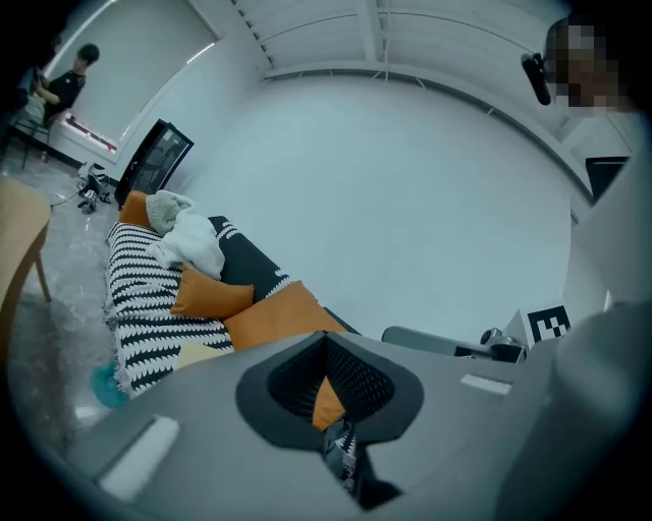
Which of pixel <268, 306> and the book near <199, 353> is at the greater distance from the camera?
Pixel <268, 306> is deeper.
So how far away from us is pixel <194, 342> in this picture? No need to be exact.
Roughly 37 cm.
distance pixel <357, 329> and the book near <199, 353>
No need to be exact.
Just about 63 cm.
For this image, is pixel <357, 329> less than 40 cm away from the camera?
No.
